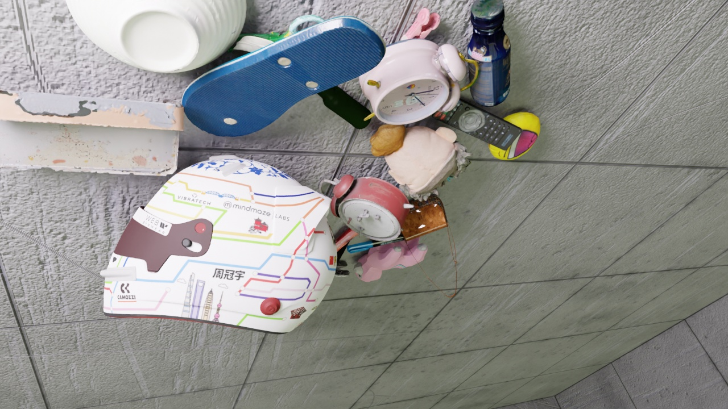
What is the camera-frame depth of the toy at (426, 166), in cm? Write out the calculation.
Opposite edges: (372, 154), (470, 154)
True size across the view ≈ 15.2 cm
Size in the image = 470 − 372 = 98 px
Focal length ≈ 520 px
Depth = focal length × true size / size in the image = 520 × 15.2 / 98 = 80.7 cm
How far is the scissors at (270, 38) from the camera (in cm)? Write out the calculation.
Opposite edges: (231, 48), (323, 19)
True size across the view ≈ 11.3 cm
Size in the image = √((323 − 231)² + (48 − 19)²) = 96 px
Depth = focal length × true size / size in the image = 520 × 11.3 / 96 = 61.2 cm
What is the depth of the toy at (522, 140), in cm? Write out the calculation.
Opposite edges: (529, 112), (502, 160)
True size across the view ≈ 9.2 cm
Size in the image = √((529 − 502)² + (160 − 112)²) = 55 px
Depth = focal length × true size / size in the image = 520 × 9.2 / 55 = 87.0 cm
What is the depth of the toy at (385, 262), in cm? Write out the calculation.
Opposite edges: (354, 273), (425, 245)
True size across the view ≈ 15.7 cm
Size in the image = √((425 − 354)² + (273 − 245)²) = 76 px
Depth = focal length × true size / size in the image = 520 × 15.7 / 76 = 107.4 cm
